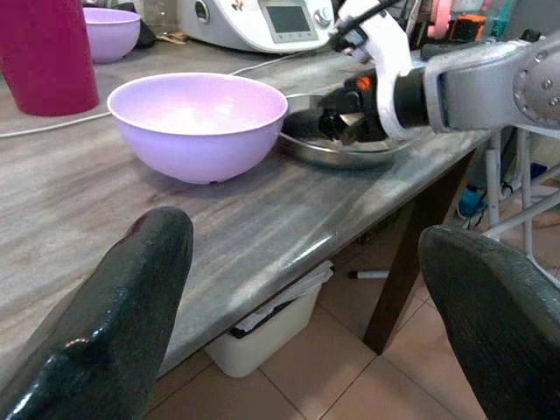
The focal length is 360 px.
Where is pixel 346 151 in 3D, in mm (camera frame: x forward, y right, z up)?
(320, 55, 52)

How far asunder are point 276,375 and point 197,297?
77.8cm

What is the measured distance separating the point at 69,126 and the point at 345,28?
293mm

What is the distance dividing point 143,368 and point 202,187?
233 mm

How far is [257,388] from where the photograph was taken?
2.829 feet

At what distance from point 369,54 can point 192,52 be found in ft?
1.486

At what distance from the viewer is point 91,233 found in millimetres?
238

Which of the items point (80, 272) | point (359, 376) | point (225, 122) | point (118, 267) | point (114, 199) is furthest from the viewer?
point (359, 376)

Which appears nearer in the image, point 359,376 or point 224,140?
point 224,140

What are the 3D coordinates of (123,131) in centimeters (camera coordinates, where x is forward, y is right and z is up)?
(25.5, -11.8, 5.6)

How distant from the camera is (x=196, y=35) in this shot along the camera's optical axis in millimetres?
703

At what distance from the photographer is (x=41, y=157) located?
312mm

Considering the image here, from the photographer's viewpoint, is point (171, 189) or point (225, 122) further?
point (225, 122)

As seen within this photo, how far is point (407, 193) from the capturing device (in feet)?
1.034

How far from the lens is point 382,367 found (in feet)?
3.033

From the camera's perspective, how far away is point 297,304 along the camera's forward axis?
2.763ft

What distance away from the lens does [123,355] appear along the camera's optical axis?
60mm

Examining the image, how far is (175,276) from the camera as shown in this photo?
0.274 feet

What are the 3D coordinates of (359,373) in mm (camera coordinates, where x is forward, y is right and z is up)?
(907, 190, -425)

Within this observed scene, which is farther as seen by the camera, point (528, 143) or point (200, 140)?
point (528, 143)

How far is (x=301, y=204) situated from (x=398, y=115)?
10.8cm

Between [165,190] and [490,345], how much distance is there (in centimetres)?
25.9

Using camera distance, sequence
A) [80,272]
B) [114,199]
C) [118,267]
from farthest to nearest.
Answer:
[114,199] → [80,272] → [118,267]
